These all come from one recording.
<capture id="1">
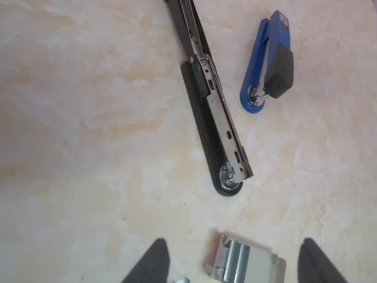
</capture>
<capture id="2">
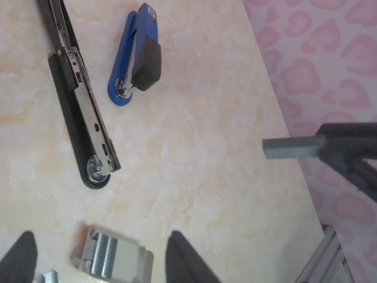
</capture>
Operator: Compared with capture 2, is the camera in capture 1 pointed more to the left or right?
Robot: Left.
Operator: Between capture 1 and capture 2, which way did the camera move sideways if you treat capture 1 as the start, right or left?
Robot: Right.
